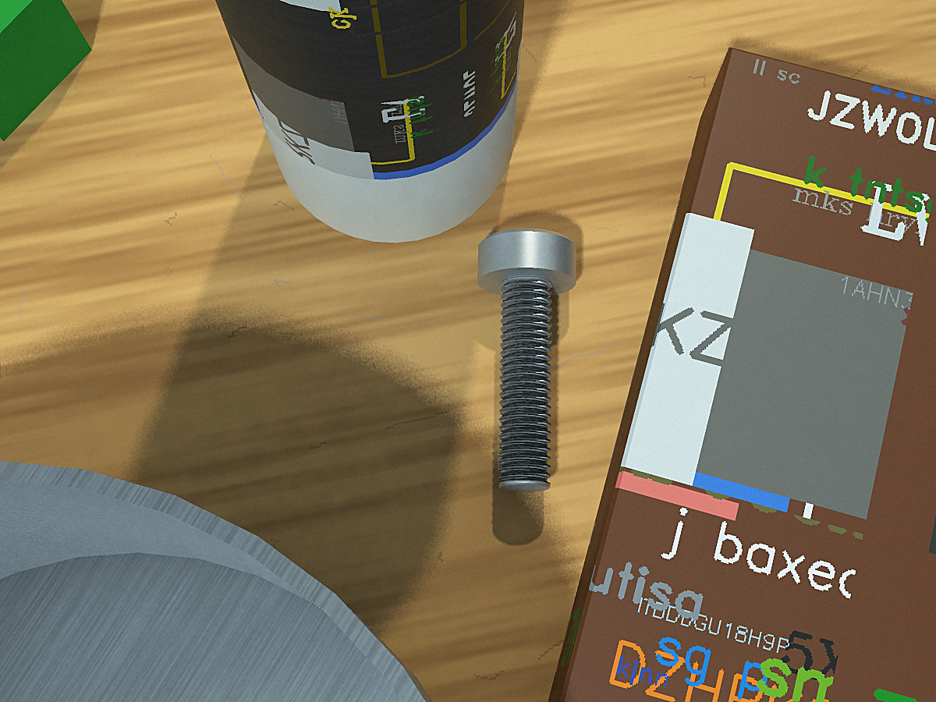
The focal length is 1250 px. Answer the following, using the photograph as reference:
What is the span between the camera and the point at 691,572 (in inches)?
9.73

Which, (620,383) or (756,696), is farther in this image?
(620,383)

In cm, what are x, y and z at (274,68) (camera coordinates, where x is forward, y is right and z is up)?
(22.8, -3.5, 5.1)

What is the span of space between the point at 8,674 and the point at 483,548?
10.8 centimetres

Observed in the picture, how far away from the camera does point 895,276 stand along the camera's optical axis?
0.861 feet

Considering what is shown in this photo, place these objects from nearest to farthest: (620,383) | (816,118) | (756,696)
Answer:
(756,696), (816,118), (620,383)

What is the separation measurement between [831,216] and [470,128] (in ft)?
0.26

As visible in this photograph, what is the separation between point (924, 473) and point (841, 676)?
44mm

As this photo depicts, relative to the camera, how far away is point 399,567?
0.28m

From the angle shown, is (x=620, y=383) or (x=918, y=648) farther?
(x=620, y=383)

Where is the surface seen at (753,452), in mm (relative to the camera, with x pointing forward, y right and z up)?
(253, 58, -20)

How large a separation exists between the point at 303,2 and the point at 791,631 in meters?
0.15

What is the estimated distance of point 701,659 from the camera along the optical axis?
9.56 inches

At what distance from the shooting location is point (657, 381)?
257mm

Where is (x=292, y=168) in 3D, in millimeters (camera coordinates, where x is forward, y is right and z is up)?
(283, -39, 41)

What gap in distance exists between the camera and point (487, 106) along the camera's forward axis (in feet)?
0.84

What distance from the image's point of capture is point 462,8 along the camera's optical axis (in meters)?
0.21

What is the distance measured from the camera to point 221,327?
0.30 meters

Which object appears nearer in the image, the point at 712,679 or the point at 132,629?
the point at 712,679

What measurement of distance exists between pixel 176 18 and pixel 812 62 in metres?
0.16

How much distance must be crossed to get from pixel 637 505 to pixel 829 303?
59mm

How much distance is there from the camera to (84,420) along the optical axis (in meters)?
0.29

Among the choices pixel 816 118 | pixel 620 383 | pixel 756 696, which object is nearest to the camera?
pixel 756 696
